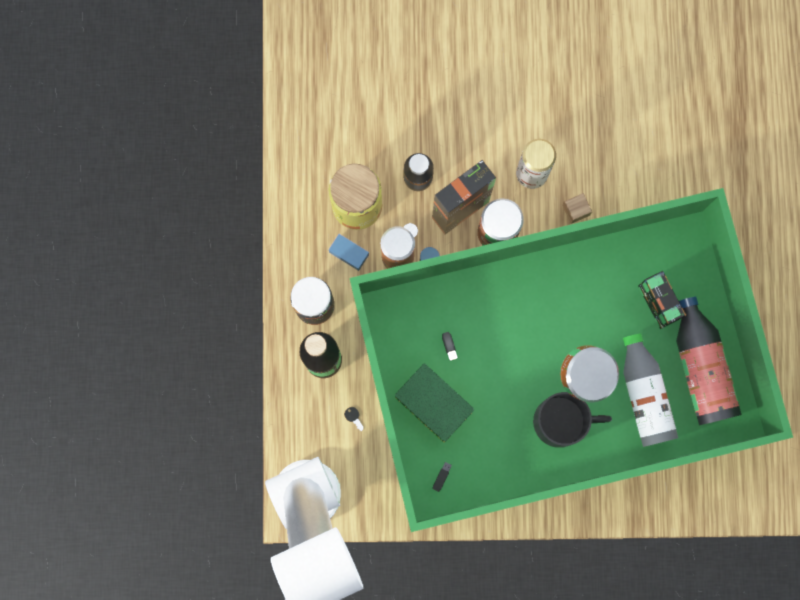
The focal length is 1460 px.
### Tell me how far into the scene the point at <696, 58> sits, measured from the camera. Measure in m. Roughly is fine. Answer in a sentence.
I'd estimate 2.4 m.

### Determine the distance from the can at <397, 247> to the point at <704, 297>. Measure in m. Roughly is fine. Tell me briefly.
Around 0.5 m, point to point.

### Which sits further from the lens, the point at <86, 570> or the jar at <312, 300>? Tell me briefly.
The point at <86, 570>.

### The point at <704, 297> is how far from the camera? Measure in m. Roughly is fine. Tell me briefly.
Maybe 2.4 m.

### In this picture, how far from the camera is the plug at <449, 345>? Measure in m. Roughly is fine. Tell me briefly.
Estimated at 2.4 m.

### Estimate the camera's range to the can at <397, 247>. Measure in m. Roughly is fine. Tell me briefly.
Roughly 2.3 m.

